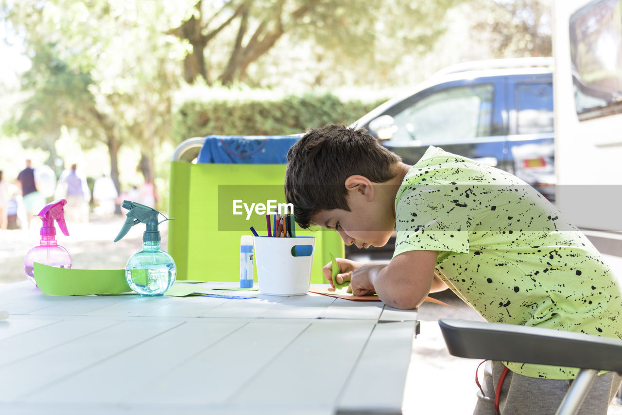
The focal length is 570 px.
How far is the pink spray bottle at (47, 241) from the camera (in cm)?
150.5
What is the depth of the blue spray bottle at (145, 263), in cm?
141.2
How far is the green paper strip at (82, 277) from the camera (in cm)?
141.9
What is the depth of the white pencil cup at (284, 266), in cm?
144.1
